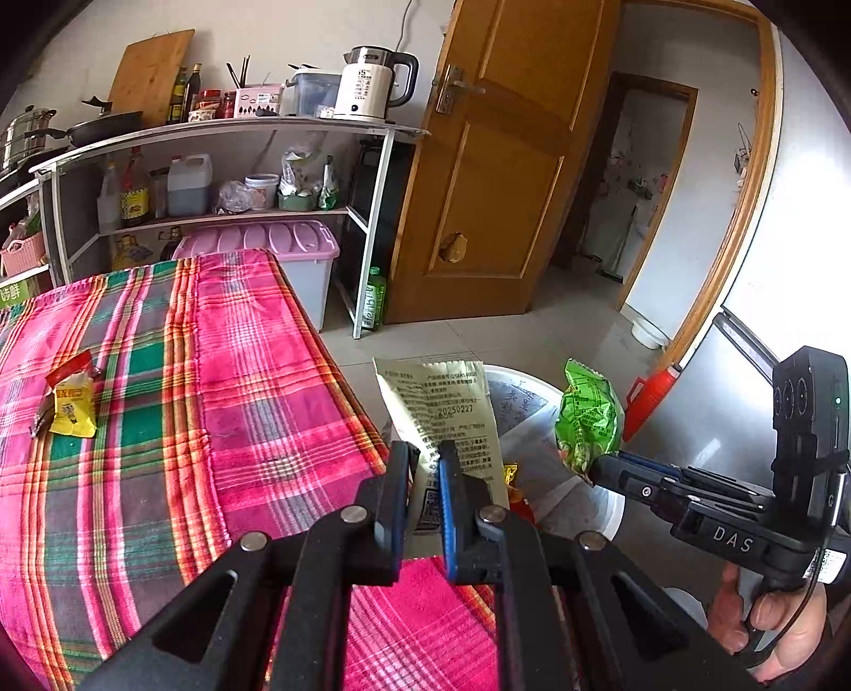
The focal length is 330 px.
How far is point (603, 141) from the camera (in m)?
1.962
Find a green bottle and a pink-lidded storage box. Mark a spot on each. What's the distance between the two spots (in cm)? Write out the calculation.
Green bottle: at (376, 284), depth ≈ 109.9 cm
Pink-lidded storage box: at (306, 248), depth ≈ 91.6 cm
Difference in the image plane ≈ 21.4 cm
Depth difference = 109.9 - 91.6 = 18.3 cm
Distance = √(difference in the image plane² + depth difference²) = √(21.4² + 18.3²) = 28.2 cm
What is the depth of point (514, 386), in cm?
38.2
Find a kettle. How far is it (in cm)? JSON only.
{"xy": [367, 92], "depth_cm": 61.8}
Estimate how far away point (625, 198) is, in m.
2.583
